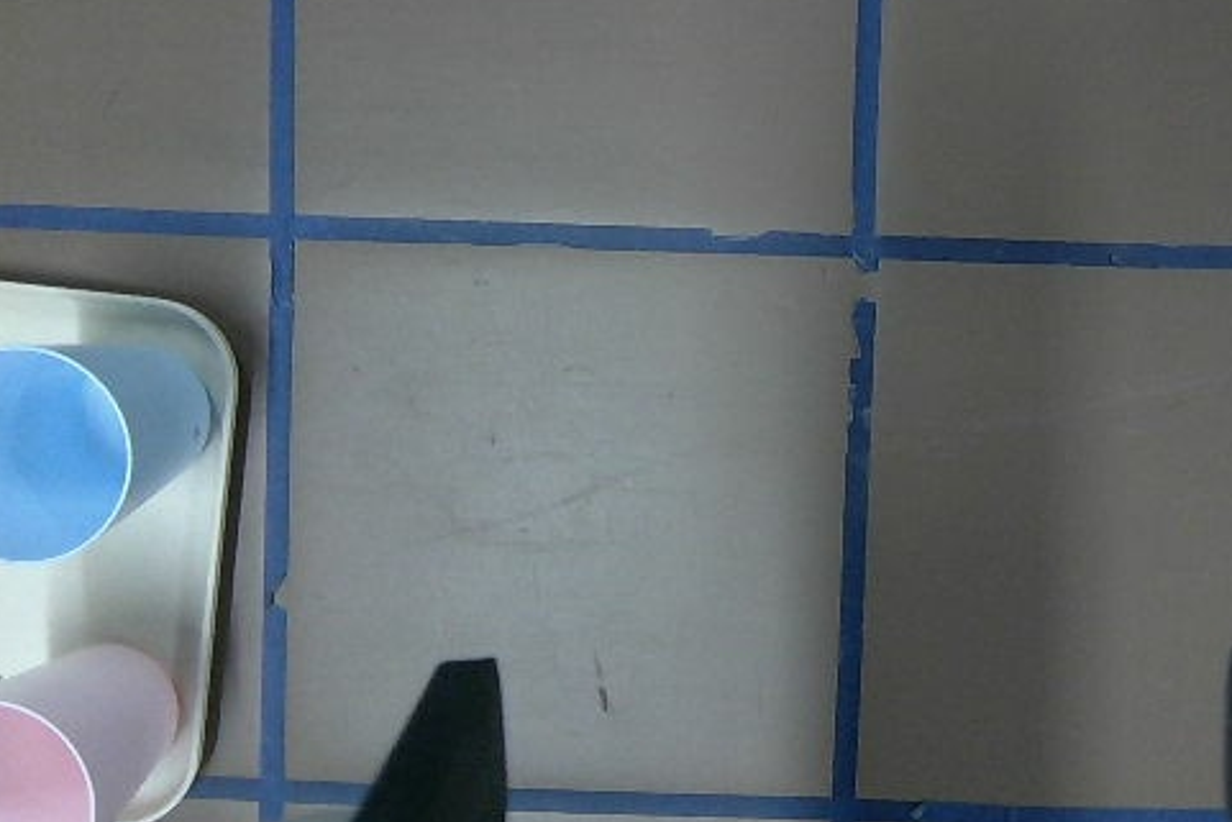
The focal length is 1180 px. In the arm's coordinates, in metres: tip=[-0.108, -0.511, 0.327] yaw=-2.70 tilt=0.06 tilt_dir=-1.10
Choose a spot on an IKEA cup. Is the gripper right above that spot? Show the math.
IKEA cup: pixel (60, 439)
Where the gripper would land: (797, 353)
Offset right in the image ≈ -0.290 m
Offset up in the image ≈ -0.027 m
Image right, in the arm's axes = (cos(yaw), sin(yaw)) = (cos(-2.70), sin(-2.70)) = (-0.904, -0.427)
Image up, in the arm's axes = (-sin(yaw), cos(yaw)) = (0.427, -0.904)
Move = offset right * image right + offset up * image up = -0.290 * (-0.904, -0.427) + (-0.027) * (0.427, -0.904) = (0.251, 0.148) m
New position = tip + move = (-0.108, -0.511) + (0.251, 0.148) = (0.143, -0.363) m
Distance to move = sqrt(0.251^2 + 0.148^2) = 0.291 m
Lined up (within 0.02 m)? 0.291 >= 0.02, so no
